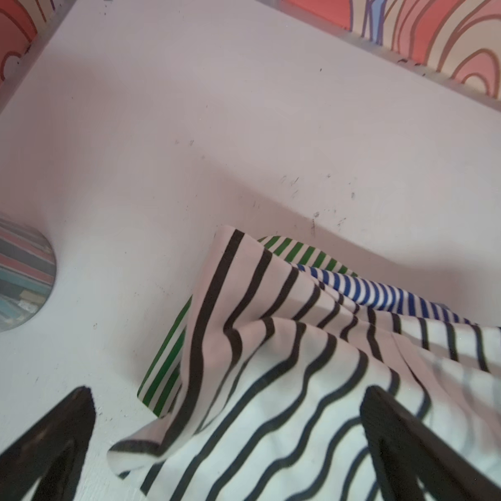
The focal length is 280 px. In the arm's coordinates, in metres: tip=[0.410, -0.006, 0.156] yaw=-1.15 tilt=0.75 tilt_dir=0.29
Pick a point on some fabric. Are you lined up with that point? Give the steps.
Fabric: at (287, 350)
Where the gripper would land, going straight down: (219, 392)
Offset right in the image: about 0.033 m
Offset up in the image: about 0.015 m
Image right, in the arm's axes = (cos(yaw), sin(yaw)) = (cos(-1.15), sin(-1.15)) = (0.408, -0.913)
Image up, in the arm's axes = (-sin(yaw), cos(yaw)) = (0.913, 0.408)
Move = offset right * image right + offset up * image up = 0.033 * (0.408, -0.913) + 0.015 * (0.913, 0.408) = (0.027, -0.024) m
Goal = tip + move = (0.410, -0.006) + (0.027, -0.024) = (0.437, -0.030) m
Length of the move = sqrt(0.027^2 + (-0.024)^2) = 0.036 m
Lined up (within 0.02 m)? 0.036 >= 0.02, so no
